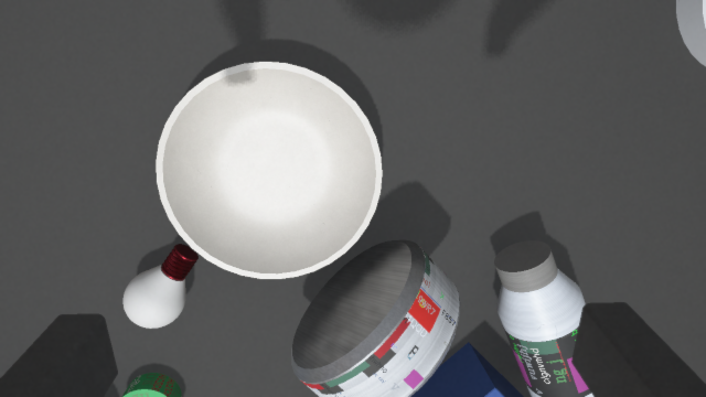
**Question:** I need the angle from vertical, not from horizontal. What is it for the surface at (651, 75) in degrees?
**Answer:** 90°

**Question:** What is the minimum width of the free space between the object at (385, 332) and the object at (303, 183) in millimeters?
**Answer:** 13 millimetres

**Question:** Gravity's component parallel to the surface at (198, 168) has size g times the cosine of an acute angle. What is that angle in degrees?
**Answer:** 52°

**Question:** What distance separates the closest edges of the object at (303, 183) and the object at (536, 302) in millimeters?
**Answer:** 75 millimetres

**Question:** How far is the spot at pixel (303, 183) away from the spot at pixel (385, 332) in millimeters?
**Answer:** 95 millimetres

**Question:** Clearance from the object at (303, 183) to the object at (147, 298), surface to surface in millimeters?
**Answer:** 8 millimetres

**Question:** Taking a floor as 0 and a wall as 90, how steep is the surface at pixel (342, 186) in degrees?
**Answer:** 36°

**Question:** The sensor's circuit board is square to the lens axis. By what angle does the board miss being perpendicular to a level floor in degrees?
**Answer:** 73°

